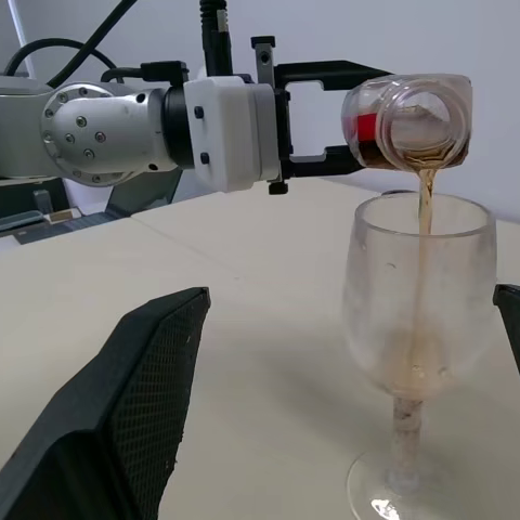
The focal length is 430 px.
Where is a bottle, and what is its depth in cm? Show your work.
Position in the image: (407, 124)
Edges: (342, 123), (470, 123)
Size in the image = 470 − 342 = 128 px
True size ≈ 5.8 cm
Distance = focal length × true size ÷ size in the image = 430 × 5.8 ÷ 128 = 19.5 cm
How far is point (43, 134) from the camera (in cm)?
22.3
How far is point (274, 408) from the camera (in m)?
0.320
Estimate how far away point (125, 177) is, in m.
0.242
